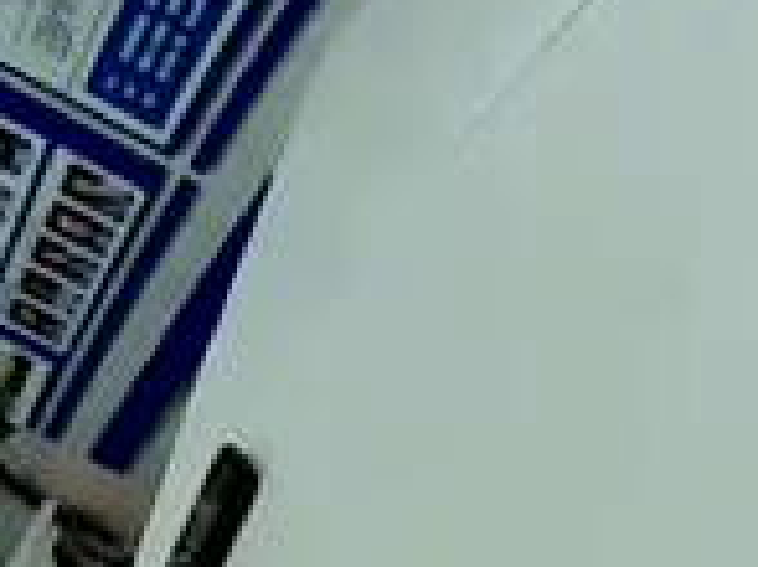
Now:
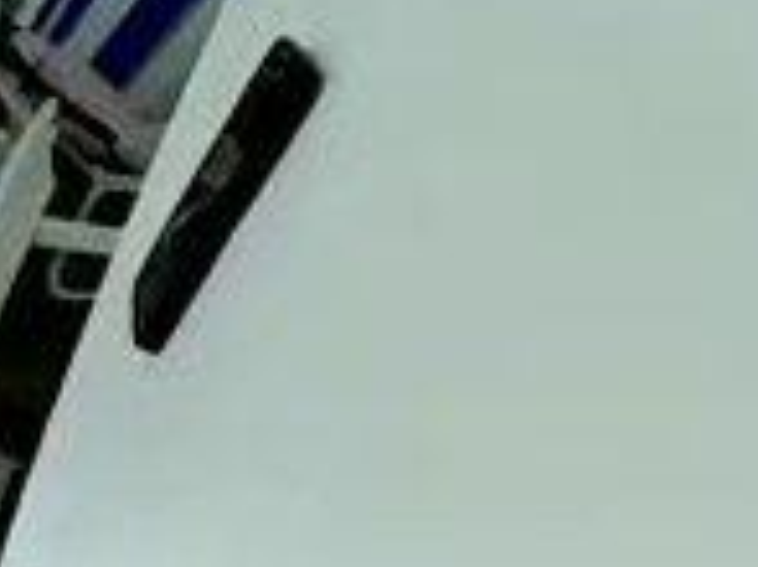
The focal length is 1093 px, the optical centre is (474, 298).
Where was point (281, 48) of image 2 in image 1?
[226, 454]
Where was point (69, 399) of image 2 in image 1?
out of view
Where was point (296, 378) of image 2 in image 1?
out of view
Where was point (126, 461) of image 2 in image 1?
out of view
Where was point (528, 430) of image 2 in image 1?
out of view
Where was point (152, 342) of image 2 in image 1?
out of view
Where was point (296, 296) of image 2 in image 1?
out of view
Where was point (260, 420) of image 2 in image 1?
out of view
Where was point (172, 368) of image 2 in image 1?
out of view
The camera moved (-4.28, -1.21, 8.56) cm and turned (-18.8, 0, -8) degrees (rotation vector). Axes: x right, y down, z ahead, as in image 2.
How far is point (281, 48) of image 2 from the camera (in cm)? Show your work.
Same point in image 1: (226, 454)
Lens distortion: too large to triangulate
Depth by eye ≈ 50.2 cm
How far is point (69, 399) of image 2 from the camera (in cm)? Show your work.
Same point in image 1: out of view, so can't triangulate
Depth by eye ≈ 62.3 cm
